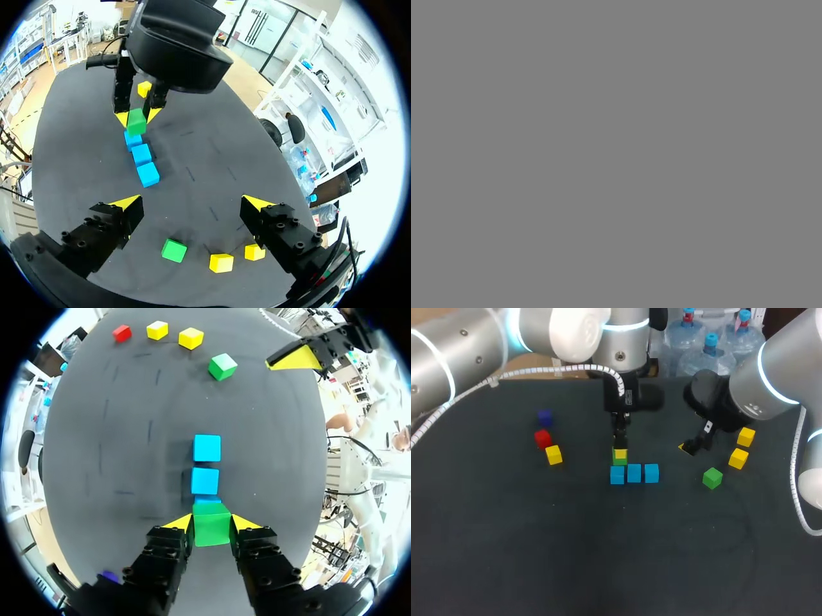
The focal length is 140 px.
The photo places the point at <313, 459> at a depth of 23.1 centimeters.
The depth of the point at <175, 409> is 17.5 centimeters.
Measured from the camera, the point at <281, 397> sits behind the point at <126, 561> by 5.3 centimeters.
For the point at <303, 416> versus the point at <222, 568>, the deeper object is the point at <303, 416>.
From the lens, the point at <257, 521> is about 20.4 centimeters away.
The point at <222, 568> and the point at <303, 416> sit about 34.3 centimeters from each other.
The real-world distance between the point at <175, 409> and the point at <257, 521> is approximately 21.7 centimeters.
